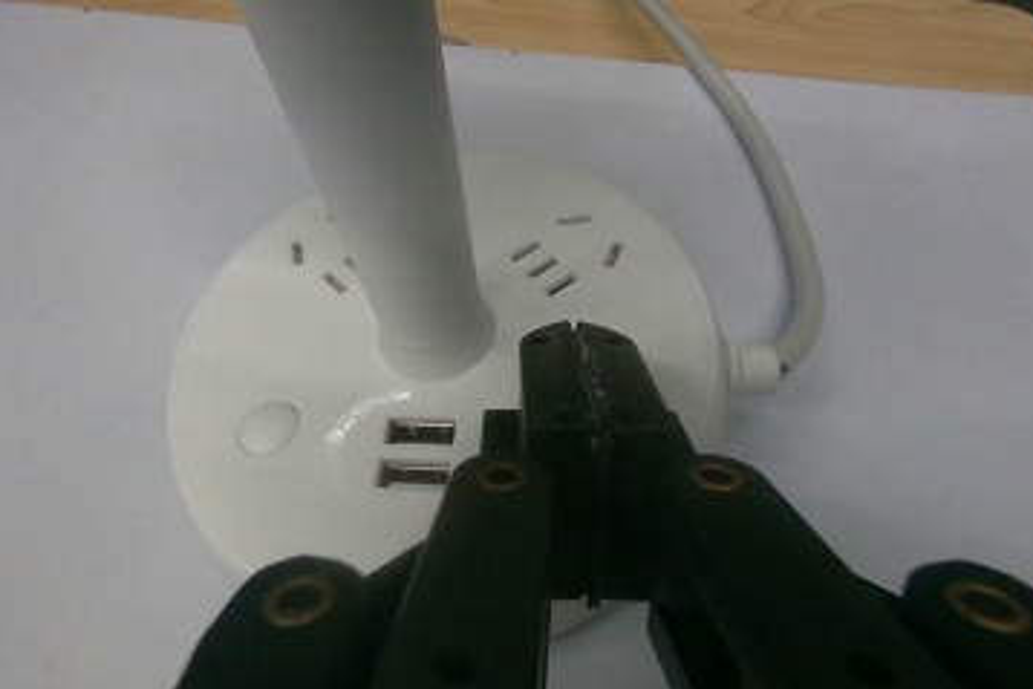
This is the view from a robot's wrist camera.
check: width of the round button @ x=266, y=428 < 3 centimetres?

yes

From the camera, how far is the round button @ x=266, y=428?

12.3 centimetres

